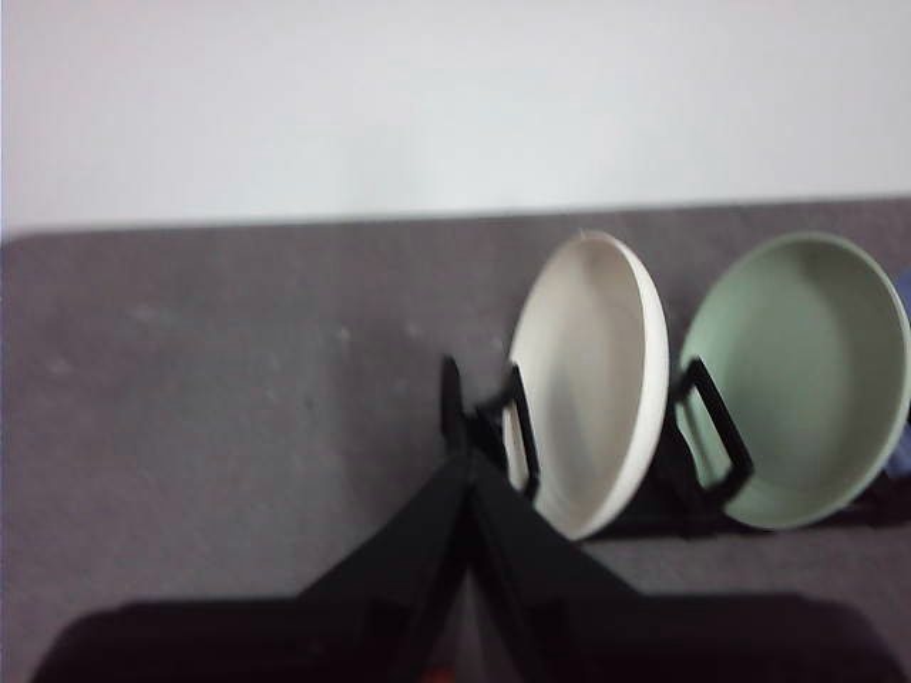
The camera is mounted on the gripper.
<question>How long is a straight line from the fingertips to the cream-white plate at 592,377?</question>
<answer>331 millimetres.</answer>
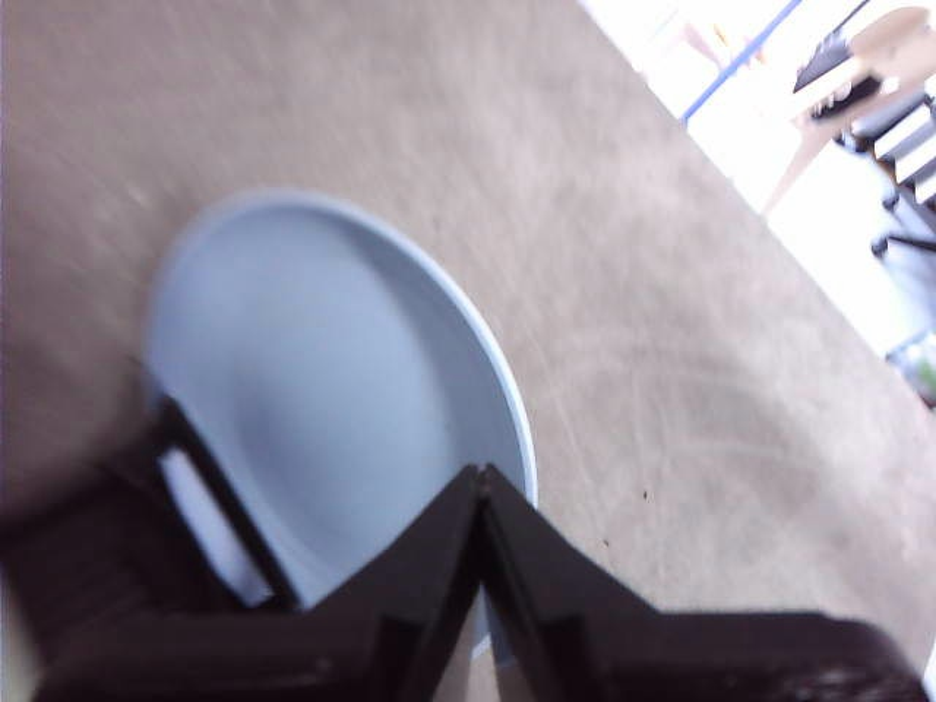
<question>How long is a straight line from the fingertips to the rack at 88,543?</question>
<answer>267 millimetres.</answer>
